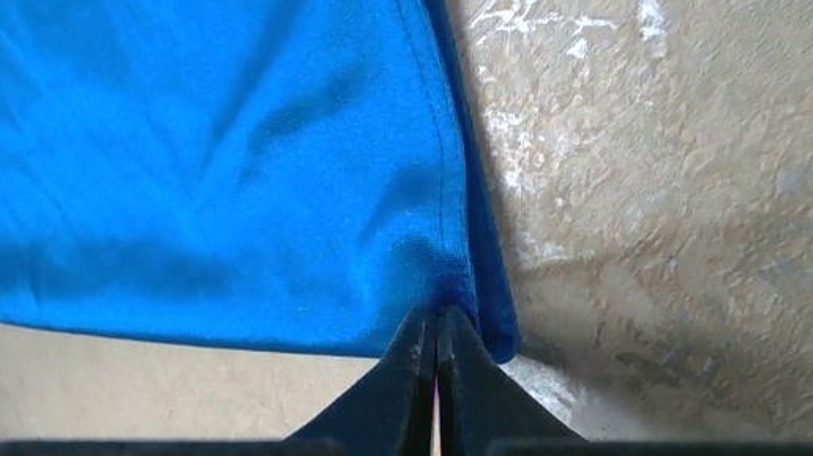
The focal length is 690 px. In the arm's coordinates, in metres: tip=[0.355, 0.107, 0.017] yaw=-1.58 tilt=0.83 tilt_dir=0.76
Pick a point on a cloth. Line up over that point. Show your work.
Cloth: pixel (108, 57)
Going straight down, the gripper lands at: (451, 311)
Error right in the picture ≈ -0.123 m
Error up in the picture ≈ 0.050 m
Picture right, in the arm's axes = (cos(yaw), sin(yaw)) = (cos(-1.58), sin(-1.58)) = (-0.009, -1.000)
Picture up, in the arm's axes = (-sin(yaw), cos(yaw)) = (1.000, -0.009)
Move = error right * picture right + error up * picture up = -0.123 * (-0.009, -1.000) + 0.050 * (1.000, -0.009) = (0.051, 0.123) m
Target = tip + move = (0.355, 0.107) + (0.051, 0.123) = (0.406, 0.230) m
Distance to move = sqrt(0.051^2 + 0.123^2) = 0.133 m
Lined up to begin with (within 0.02 m)? 0.133 >= 0.02, so no
